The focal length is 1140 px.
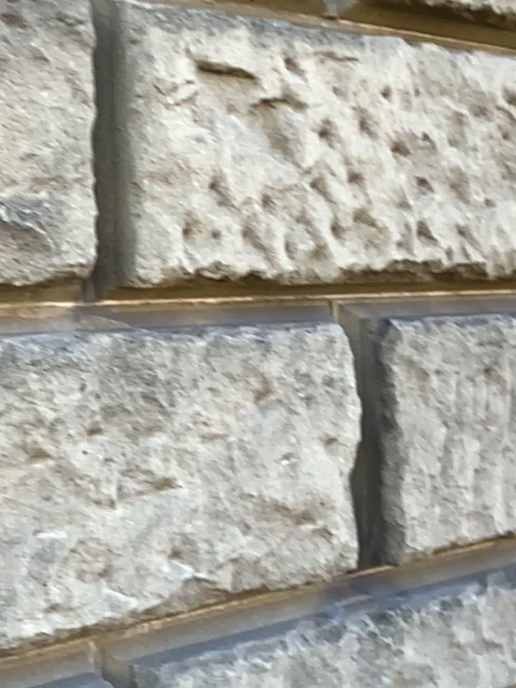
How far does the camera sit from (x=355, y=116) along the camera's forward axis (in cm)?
199

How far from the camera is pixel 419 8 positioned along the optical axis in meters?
2.19

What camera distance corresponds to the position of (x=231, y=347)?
1794 millimetres

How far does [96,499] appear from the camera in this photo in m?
1.64

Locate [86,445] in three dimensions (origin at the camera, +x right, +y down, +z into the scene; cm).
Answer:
(-25, 14, 162)

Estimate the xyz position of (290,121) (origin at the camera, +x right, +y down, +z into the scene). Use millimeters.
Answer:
(55, -370, 1887)

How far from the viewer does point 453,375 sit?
85.8 inches

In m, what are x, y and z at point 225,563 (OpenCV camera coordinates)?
(-0.05, 0.34, 1.82)

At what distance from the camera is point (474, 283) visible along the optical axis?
2.31m

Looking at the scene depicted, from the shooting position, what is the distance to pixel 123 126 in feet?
5.47

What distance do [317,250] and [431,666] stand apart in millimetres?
804

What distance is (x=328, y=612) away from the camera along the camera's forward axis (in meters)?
1.98

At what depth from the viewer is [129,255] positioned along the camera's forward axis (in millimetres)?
1704
